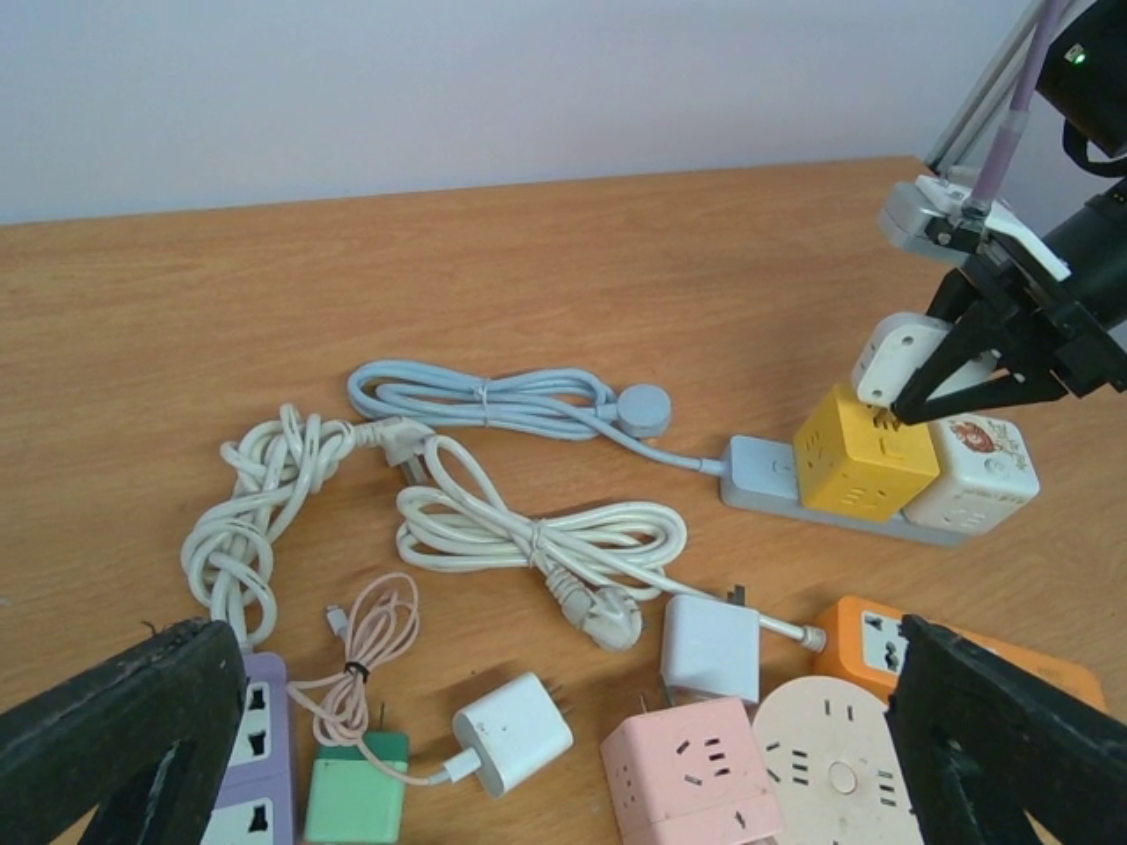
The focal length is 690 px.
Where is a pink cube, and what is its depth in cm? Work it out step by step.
Location: (691, 775)
Opposite edges: (612, 796), (765, 763)
Apparent size = √((765 - 612)² + (796 - 763)²) = 157 px
Actual size ≈ 7.4 cm
Distance from the camera = focal length × actual size / apparent size = 690 × 7.4 / 157 = 32.5 cm
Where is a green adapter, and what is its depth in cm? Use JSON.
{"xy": [353, 793], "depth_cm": 30.1}
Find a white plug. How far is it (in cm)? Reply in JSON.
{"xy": [893, 358], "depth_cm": 37.6}
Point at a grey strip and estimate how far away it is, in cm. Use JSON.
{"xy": [761, 472], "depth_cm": 45.0}
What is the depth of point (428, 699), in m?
0.355
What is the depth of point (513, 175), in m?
0.643
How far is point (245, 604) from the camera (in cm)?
35.8
